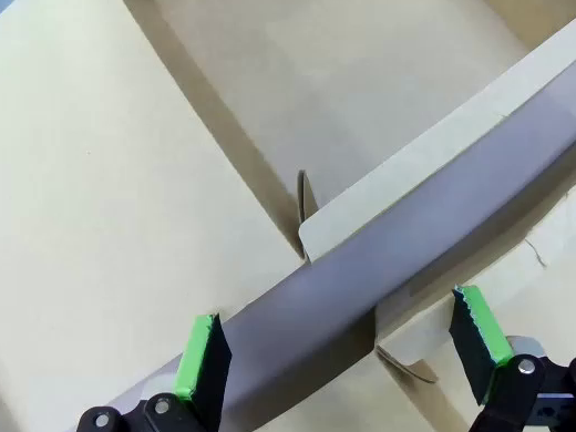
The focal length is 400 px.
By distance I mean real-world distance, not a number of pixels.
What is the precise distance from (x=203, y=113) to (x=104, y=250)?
7.3 centimetres

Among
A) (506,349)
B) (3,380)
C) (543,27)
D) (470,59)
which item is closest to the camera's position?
(506,349)

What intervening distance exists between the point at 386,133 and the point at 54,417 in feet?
0.770

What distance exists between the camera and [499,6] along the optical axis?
0.689 feet

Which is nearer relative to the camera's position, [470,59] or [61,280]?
[61,280]

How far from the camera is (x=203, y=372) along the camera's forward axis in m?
0.111

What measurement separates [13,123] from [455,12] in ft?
0.881

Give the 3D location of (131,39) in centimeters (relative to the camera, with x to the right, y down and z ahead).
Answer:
(-7.5, -8.2, 16.7)

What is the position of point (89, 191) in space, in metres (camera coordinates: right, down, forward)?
(-0.086, -0.010, 0.159)

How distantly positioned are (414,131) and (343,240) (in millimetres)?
115

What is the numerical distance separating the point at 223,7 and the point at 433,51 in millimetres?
146

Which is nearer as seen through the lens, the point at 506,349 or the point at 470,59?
the point at 506,349

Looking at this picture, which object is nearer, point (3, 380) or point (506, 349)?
point (506, 349)

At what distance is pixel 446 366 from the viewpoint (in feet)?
0.716

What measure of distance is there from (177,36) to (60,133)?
5.14 inches

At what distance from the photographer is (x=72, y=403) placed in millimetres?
148

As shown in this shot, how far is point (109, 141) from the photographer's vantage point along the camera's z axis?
0.161 m

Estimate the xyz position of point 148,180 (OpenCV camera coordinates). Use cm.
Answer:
(-5.7, -1.4, 15.8)

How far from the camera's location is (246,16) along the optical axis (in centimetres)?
24.9

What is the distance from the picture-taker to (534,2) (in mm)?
177

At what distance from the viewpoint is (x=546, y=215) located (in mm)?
133

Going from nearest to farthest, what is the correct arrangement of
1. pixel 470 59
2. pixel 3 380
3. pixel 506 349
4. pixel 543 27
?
pixel 506 349
pixel 3 380
pixel 543 27
pixel 470 59

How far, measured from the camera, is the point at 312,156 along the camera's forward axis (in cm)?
23.8
